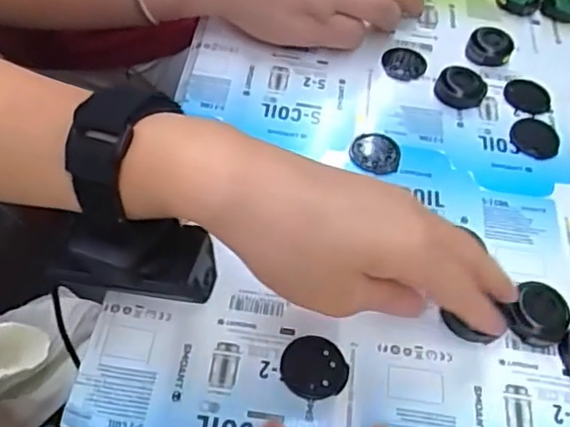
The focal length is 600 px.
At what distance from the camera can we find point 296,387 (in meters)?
0.273

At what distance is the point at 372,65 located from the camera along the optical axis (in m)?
0.401

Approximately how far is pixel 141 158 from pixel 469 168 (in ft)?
0.702

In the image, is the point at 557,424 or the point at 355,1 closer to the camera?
the point at 557,424

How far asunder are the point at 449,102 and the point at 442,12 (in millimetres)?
94

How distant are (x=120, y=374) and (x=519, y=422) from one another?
18.1 centimetres

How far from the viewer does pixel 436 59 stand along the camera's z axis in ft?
1.343

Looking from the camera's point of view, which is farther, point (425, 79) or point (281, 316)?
point (425, 79)

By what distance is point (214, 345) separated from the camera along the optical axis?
0.282 meters

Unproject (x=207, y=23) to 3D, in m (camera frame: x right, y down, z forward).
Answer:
(-0.051, -0.125, 0.391)

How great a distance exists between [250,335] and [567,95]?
26.9 centimetres

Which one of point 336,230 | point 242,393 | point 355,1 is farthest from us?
point 355,1

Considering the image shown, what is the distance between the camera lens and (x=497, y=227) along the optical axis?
33.2 cm

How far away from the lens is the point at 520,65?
15.88 inches

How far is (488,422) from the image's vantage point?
27.2 cm

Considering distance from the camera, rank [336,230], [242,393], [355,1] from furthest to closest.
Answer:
[355,1] > [242,393] > [336,230]

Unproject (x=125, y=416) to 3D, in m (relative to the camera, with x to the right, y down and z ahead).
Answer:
(-0.069, 0.087, 0.260)

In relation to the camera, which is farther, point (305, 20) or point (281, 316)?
point (305, 20)

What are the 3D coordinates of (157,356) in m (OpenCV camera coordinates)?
(-0.059, 0.066, 0.277)

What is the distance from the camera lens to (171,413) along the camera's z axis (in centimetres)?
26.3

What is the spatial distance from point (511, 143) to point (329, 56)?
0.130m

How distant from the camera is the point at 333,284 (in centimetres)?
21.5

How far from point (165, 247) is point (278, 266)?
0.061 metres
